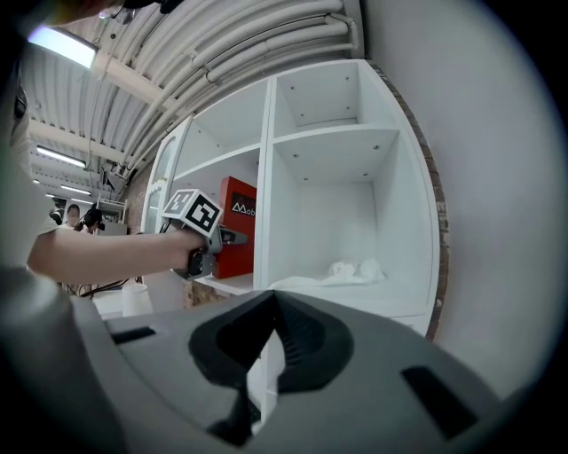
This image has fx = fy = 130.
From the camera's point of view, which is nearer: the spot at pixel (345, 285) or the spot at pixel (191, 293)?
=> spot at pixel (345, 285)
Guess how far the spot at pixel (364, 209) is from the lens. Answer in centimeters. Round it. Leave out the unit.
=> 39
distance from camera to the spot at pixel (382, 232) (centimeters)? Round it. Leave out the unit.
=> 32
